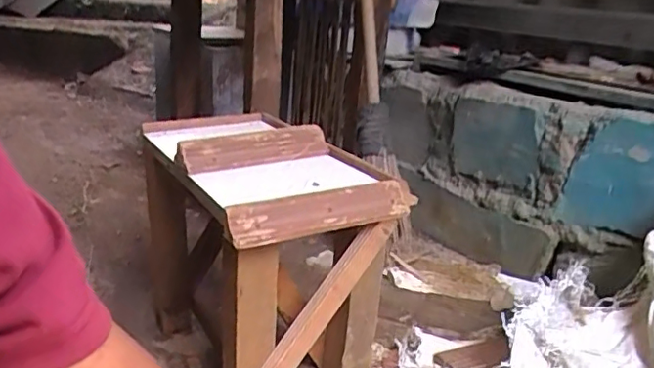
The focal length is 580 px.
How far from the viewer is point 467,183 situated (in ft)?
3.815

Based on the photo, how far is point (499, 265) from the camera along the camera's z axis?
1.114 meters

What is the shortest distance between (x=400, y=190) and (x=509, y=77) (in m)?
0.676

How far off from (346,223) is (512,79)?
736mm

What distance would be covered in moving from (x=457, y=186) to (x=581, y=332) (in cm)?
49.1

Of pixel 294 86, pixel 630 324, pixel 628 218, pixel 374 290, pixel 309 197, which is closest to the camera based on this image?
pixel 309 197

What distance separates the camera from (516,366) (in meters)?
0.705

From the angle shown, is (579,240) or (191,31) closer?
(579,240)

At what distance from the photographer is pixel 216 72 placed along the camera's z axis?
5.007 feet

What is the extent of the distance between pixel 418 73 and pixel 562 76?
1.151 feet

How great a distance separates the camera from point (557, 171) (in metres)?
1.015

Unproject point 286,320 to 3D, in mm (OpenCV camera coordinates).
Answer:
(-45, 153, 642)

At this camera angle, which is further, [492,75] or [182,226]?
[492,75]

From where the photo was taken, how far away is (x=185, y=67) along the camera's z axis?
1.386 meters

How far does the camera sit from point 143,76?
2.507 meters

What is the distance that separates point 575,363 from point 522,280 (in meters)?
0.362

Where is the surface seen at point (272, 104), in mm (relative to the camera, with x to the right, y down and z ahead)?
(-107, -155, 1125)

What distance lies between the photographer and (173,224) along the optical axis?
818 mm

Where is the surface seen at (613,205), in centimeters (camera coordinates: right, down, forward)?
(47.1, 3.5, 94.7)

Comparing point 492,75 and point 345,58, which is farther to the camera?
point 345,58

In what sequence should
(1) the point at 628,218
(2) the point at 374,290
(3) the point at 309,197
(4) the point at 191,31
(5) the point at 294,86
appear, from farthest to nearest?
(5) the point at 294,86, (4) the point at 191,31, (1) the point at 628,218, (2) the point at 374,290, (3) the point at 309,197

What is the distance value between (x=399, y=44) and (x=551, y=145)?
56.7cm

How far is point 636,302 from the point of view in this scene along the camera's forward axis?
775 millimetres
